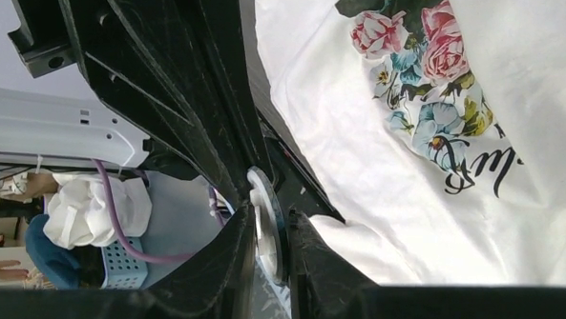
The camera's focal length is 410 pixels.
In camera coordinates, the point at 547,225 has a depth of 10 inches.
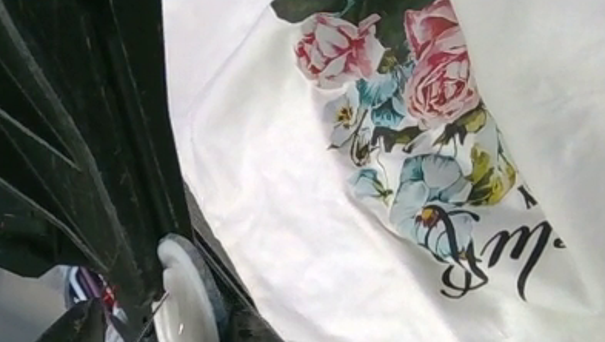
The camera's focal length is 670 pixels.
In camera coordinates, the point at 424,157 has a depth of 14 inches.
